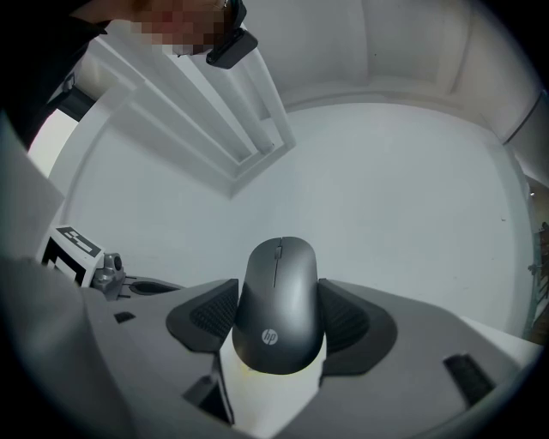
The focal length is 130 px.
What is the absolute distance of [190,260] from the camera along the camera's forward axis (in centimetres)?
72.7

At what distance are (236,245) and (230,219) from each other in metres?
0.231

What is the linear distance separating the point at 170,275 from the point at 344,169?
4.088 feet

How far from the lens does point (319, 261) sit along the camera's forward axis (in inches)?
26.31

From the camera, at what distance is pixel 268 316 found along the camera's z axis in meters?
0.067

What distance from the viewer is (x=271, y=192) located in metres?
0.921

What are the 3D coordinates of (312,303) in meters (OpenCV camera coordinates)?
(0.025, 0.058, 0.078)

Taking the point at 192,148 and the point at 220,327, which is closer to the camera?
the point at 220,327

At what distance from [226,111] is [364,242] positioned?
4.264ft

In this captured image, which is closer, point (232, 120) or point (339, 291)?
point (339, 291)

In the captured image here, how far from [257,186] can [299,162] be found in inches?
14.39

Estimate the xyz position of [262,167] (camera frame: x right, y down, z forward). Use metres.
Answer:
(-0.112, -0.416, 1.027)

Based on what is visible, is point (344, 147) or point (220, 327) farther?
point (344, 147)

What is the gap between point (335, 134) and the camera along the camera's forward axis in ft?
2.775

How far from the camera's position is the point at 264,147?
1018mm

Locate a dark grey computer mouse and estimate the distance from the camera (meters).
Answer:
(277, 306), 0.071 meters

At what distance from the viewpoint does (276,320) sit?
6.5 cm

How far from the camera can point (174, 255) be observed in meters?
0.638
